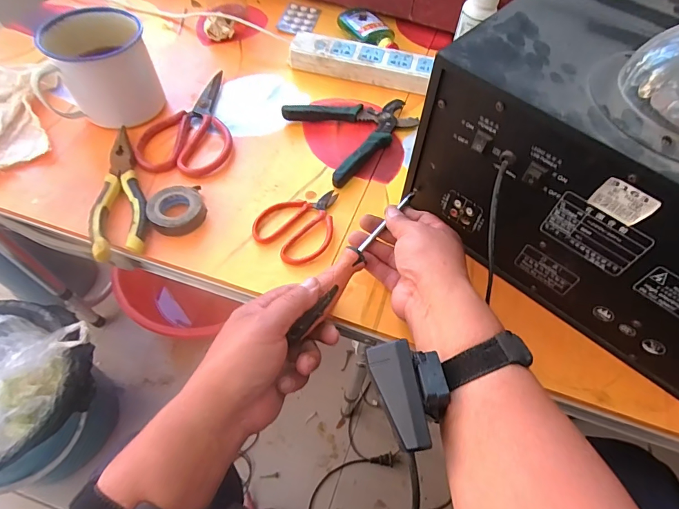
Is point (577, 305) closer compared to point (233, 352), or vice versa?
point (233, 352)

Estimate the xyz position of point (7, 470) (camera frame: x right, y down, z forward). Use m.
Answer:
(-0.472, 0.309, 0.626)

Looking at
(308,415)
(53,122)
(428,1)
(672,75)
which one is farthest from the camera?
(308,415)

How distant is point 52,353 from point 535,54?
0.783 m

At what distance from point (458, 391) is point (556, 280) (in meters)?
0.183

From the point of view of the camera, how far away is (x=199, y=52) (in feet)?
2.046

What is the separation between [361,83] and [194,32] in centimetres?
27.6

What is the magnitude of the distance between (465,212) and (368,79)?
0.286m

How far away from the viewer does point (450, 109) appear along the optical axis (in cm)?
33.8

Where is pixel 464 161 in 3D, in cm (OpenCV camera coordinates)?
(11.4, -8.5, 36.3)

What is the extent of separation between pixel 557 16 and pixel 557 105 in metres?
0.128

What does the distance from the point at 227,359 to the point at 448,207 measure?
25.7 centimetres

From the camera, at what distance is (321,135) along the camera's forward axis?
529 mm

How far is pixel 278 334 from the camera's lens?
1.025ft

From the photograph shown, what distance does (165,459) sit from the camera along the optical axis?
0.274 metres

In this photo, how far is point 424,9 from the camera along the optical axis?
0.635 metres

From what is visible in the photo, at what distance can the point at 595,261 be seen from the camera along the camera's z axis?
0.328m

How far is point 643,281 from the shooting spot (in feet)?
1.015

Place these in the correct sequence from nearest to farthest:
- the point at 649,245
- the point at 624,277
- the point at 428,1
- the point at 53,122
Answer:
1. the point at 649,245
2. the point at 624,277
3. the point at 53,122
4. the point at 428,1

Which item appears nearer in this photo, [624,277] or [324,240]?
[624,277]

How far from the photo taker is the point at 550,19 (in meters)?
0.343

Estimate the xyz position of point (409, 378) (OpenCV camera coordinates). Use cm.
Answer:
(4.7, 8.1, 26.4)

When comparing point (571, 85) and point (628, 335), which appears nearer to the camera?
point (571, 85)
